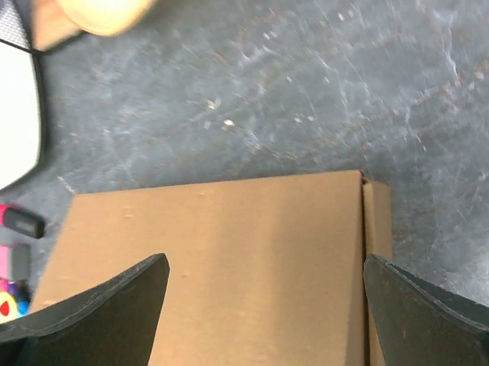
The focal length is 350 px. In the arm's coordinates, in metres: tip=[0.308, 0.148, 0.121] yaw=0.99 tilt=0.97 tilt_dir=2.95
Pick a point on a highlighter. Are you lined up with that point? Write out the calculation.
Highlighter: pixel (12, 217)
Spot straight below the gripper: (302, 253)
Error right in the image ≈ -0.431 m
Error up in the image ≈ 0.020 m
Image right, in the arm's axes = (cos(yaw), sin(yaw)) = (cos(0.99), sin(0.99)) = (0.549, 0.836)
Image up, in the arm's axes = (-sin(yaw), cos(yaw)) = (-0.836, 0.549)
Move = error right · image right + error up · image up = -0.431 · (0.549, 0.836) + 0.020 · (-0.836, 0.549) = (-0.253, -0.349) m
Goal = tip + move = (0.308, 0.148) + (-0.253, -0.349) = (0.055, -0.201) m
Distance to move = √((-0.253)² + (-0.349)²) = 0.431 m
Lined up (within 0.02 m)? 0.431 ≥ 0.02, so no
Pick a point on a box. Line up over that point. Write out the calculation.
Box: pixel (262, 335)
Spot straight below the gripper: (302, 253)
Error right in the image ≈ -0.015 m
Error up in the image ≈ -0.041 m
Image right, in the arm's axes = (cos(yaw), sin(yaw)) = (cos(0.99), sin(0.99)) = (0.549, 0.836)
Image up, in the arm's axes = (-sin(yaw), cos(yaw)) = (-0.836, 0.549)
Move = error right · image right + error up · image up = -0.015 · (0.549, 0.836) + (-0.041) · (-0.836, 0.549) = (0.026, -0.035) m
Goal = tip + move = (0.308, 0.148) + (0.026, -0.035) = (0.334, 0.113) m
Distance to move = √(0.026² + (-0.035)²) = 0.044 m
Already lined up (within 0.02 m)? 0.044 ≥ 0.02, so no
